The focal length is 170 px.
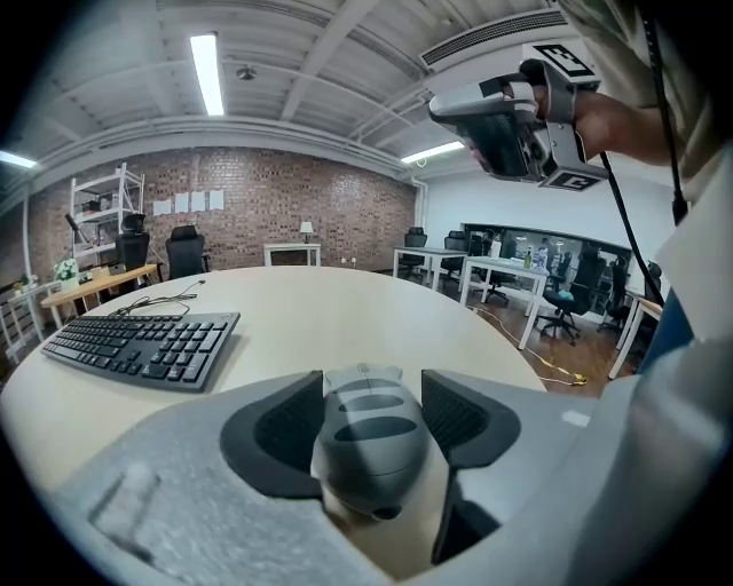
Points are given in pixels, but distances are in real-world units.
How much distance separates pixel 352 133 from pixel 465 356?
11.247ft

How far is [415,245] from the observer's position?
3605mm

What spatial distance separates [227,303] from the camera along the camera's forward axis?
289mm

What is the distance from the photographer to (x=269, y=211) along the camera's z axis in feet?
7.974

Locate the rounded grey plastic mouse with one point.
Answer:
(369, 441)

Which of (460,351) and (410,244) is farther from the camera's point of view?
(410,244)

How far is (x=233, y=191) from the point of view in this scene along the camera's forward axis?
2.000 meters

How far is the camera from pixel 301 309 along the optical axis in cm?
29.7

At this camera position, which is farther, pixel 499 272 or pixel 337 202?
pixel 337 202

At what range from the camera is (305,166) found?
2.539 meters

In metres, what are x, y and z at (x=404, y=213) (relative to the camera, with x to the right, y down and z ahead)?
(0.886, -1.930, 4.201)

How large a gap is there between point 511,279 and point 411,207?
119.18 inches

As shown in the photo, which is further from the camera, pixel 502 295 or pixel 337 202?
pixel 337 202

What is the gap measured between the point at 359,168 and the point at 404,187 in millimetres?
1391

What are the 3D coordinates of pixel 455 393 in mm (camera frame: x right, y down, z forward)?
(33, 41, 58)

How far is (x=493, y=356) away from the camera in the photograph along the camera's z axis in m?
0.183

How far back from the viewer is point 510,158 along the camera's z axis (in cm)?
12.3

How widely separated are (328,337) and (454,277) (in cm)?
398.3
